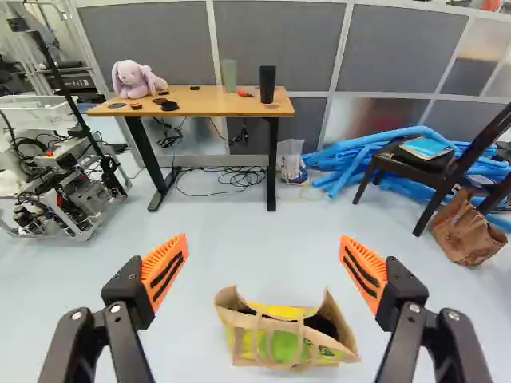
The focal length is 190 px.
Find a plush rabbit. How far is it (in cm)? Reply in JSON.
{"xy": [132, 80], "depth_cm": 102.0}
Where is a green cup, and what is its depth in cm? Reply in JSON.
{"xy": [230, 76], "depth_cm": 113.8}
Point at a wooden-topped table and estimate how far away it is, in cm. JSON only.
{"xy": [216, 99], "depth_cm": 108.7}
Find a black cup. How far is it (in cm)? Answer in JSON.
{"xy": [267, 84], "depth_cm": 95.9}
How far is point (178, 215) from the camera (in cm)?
136.0
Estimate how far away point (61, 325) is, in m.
0.093
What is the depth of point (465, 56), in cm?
124.9
